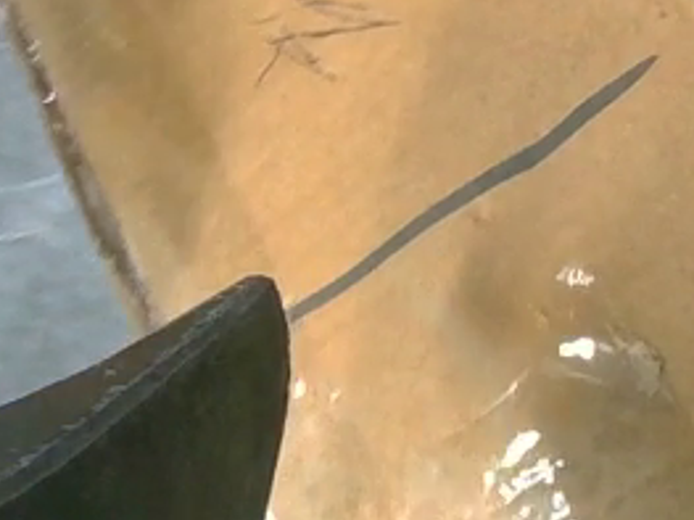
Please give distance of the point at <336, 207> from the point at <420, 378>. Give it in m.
My estimate is 0.031 m.
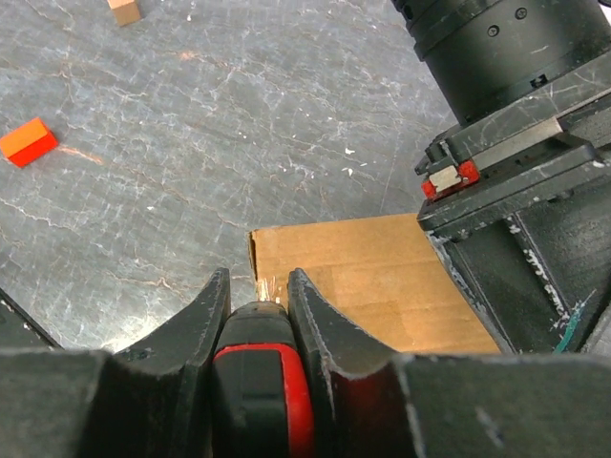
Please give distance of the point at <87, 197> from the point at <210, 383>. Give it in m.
My estimate is 0.416 m.
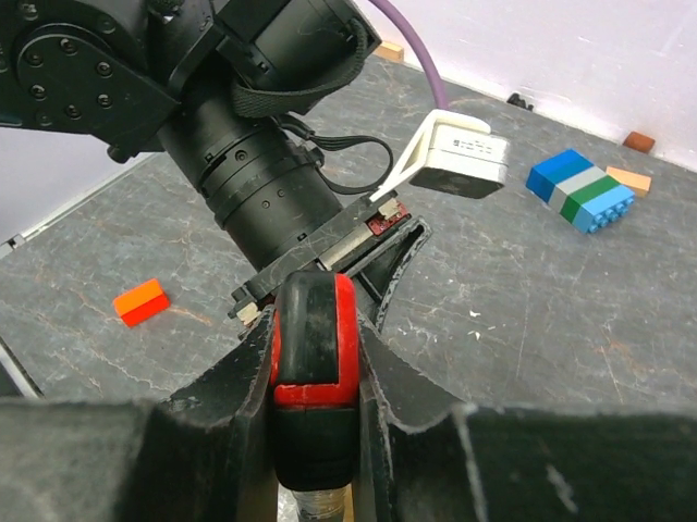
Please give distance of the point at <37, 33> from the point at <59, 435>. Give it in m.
My estimate is 0.184 m.
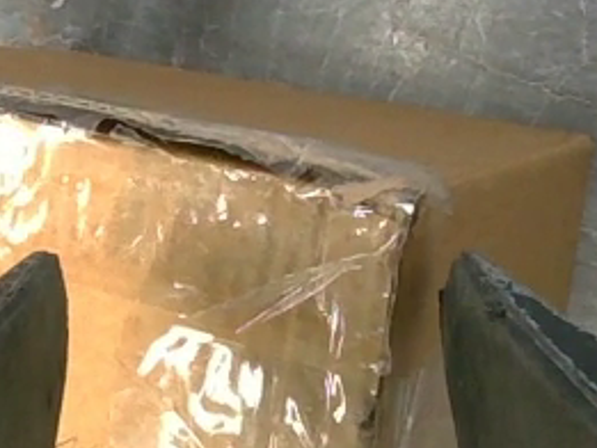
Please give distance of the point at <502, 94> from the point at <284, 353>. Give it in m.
My estimate is 0.166 m.
